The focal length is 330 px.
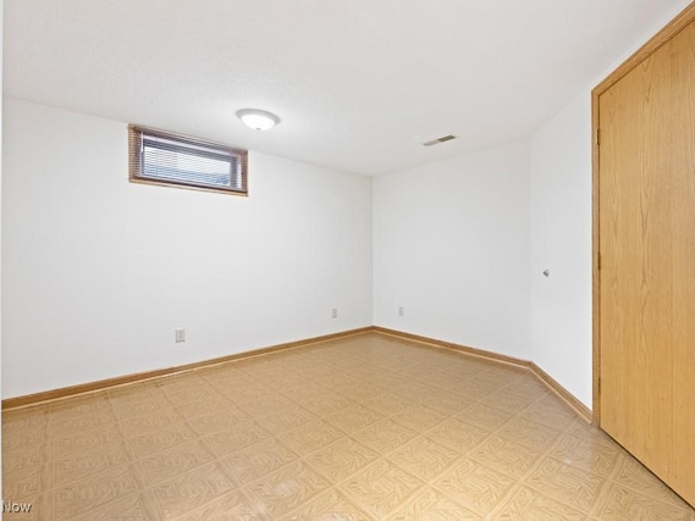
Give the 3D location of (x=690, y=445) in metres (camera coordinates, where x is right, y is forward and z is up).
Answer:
(1.50, 1.41, -0.81)

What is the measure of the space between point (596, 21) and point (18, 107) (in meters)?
3.69

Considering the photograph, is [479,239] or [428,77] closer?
[428,77]

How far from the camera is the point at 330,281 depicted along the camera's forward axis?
436cm

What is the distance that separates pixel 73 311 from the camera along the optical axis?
8.68 ft

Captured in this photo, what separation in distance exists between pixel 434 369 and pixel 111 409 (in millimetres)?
2663

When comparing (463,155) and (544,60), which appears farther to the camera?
(463,155)

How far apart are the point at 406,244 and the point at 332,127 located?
6.43 ft

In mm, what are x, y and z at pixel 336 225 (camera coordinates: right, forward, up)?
(-141, 4426, 475)

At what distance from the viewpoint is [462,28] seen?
65.7 inches

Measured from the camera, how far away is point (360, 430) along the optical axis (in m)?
2.09

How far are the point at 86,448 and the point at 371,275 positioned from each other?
141 inches

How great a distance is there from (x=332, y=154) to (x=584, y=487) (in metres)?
3.43

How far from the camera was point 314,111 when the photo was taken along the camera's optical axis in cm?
264

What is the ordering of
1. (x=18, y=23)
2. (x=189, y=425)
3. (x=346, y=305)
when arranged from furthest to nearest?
(x=346, y=305) > (x=189, y=425) > (x=18, y=23)

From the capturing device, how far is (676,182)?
1.48 meters

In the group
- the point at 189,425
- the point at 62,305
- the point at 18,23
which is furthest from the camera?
the point at 62,305

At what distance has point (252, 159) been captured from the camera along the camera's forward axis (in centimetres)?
365

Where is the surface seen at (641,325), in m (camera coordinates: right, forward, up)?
(1.54, 1.69, -0.34)

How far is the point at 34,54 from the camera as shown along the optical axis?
1912 mm

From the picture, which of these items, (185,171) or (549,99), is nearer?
(549,99)

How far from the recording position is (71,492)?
1572mm

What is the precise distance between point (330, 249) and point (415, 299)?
1294 mm
